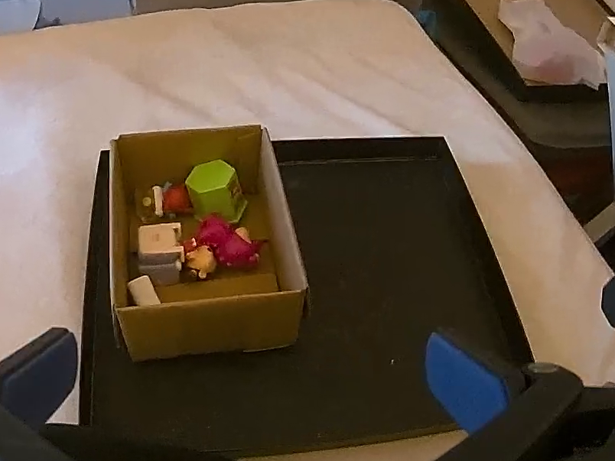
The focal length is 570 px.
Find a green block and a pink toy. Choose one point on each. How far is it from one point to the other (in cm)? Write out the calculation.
Green block: at (216, 186), depth ≈ 55.9 cm
Pink toy: at (224, 242), depth ≈ 55.0 cm
Offset in the image plane ≈ 5.5 cm
Depth offset = 55.9 - 55.0 = 0.9 cm
Total distance = √(offset in the image plane² + depth offset²) = √(5.5² + 0.9²) = 5.6 cm
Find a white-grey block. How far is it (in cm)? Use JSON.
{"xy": [159, 246], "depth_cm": 52.2}
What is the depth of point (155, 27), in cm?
92.0
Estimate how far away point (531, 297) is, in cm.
55.4
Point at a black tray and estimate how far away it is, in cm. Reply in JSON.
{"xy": [383, 271], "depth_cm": 57.9}
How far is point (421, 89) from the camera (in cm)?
81.7
